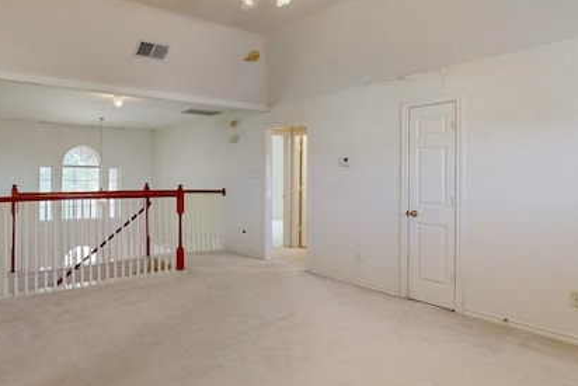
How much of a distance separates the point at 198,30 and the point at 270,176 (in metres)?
2.49

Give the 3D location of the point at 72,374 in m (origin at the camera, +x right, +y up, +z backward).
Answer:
(-1.41, -1.17, -2.57)

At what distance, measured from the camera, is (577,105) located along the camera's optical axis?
3.29 metres

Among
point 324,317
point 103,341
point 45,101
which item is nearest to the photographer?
point 103,341

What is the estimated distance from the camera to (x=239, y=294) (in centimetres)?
444

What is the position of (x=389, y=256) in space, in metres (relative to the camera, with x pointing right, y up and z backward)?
(1.10, -0.69, -4.62)

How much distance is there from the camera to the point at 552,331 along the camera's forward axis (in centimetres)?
348

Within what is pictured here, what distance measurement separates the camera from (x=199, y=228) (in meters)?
6.71

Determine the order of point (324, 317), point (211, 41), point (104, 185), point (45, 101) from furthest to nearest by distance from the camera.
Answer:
point (104, 185) > point (45, 101) > point (211, 41) > point (324, 317)

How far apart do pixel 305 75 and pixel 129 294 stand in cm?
334

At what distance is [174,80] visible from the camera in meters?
4.84

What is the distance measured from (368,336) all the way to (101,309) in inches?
98.0

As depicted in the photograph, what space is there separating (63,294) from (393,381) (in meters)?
3.48

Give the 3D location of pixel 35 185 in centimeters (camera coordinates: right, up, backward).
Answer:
(-522, 15, -790)

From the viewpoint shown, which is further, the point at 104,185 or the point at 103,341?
the point at 104,185

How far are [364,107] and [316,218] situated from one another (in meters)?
1.59

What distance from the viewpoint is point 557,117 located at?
339 cm

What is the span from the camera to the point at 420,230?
433 centimetres

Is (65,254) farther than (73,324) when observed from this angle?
Yes

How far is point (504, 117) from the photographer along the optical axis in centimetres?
367

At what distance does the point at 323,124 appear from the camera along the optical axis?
5.26 metres

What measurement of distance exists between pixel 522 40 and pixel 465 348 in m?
2.53
